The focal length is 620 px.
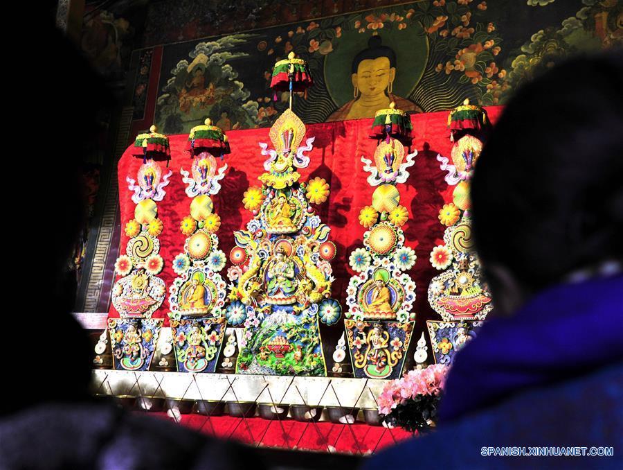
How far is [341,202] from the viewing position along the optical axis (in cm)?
506

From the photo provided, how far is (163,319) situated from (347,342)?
172 centimetres

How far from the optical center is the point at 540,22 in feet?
18.5

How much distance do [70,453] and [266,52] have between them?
673 centimetres

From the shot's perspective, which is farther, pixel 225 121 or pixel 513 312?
pixel 225 121

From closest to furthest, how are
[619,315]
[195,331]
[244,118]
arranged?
[619,315], [195,331], [244,118]

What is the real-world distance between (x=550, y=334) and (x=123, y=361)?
208 inches

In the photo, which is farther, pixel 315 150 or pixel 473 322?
pixel 315 150

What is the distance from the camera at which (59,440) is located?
608 mm

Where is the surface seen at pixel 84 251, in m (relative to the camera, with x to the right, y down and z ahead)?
(-2.65, 0.19, 7.22)

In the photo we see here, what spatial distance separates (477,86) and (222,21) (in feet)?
10.6

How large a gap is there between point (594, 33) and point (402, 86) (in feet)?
5.73

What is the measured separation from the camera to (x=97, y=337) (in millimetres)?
6531

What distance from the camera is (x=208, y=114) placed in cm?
702

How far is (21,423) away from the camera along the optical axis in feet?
2.03

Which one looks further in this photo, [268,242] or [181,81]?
[181,81]

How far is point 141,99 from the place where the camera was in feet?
24.8

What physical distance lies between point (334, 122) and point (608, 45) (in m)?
2.41

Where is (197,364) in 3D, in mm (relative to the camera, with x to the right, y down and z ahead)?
(-934, 1065, 5086)

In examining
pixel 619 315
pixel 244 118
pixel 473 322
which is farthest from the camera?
pixel 244 118

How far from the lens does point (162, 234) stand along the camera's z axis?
5.64 meters

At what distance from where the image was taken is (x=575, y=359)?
0.57m

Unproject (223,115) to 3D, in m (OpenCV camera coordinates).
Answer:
(-0.99, -1.33, 6.92)
